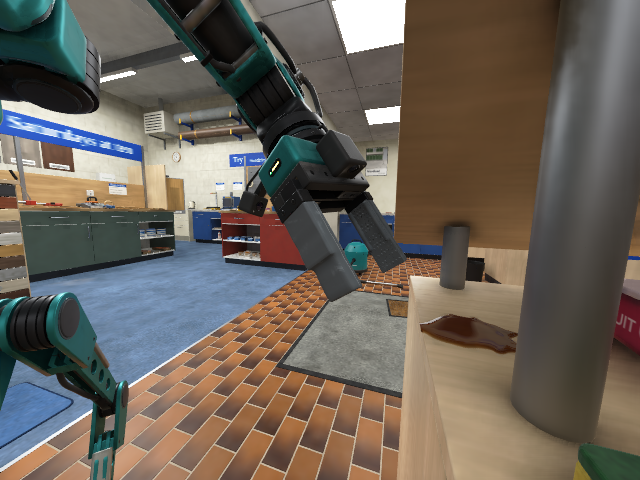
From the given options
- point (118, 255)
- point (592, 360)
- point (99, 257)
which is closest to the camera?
point (592, 360)

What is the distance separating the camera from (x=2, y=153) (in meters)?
4.632

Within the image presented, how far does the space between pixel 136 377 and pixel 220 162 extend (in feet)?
20.754

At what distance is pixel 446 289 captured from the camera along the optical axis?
44.2 cm

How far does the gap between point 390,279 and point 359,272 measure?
421mm

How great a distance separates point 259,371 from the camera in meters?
1.286

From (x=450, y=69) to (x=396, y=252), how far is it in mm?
171

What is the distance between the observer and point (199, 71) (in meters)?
5.236

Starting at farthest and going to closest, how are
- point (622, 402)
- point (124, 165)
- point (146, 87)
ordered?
point (124, 165), point (146, 87), point (622, 402)

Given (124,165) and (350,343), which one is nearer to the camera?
(350,343)

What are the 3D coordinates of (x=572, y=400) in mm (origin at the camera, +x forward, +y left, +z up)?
(144, -158, -100)

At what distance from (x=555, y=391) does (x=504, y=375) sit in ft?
0.218

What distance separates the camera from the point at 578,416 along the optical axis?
14.4cm

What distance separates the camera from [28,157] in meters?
4.958

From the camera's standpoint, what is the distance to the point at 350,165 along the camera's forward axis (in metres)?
0.192

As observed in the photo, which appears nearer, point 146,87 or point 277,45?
point 277,45

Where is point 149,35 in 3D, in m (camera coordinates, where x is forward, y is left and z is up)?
(4.174, 3.083, 3.698)

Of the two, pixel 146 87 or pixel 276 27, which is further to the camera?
pixel 146 87

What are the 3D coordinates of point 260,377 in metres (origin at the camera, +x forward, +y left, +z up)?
(1.240, 0.320, -0.738)

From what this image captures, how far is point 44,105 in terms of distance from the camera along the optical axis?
0.301 m

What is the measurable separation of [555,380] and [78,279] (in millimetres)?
4196

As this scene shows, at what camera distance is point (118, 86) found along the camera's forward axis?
594.0 cm

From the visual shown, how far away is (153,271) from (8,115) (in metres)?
2.547
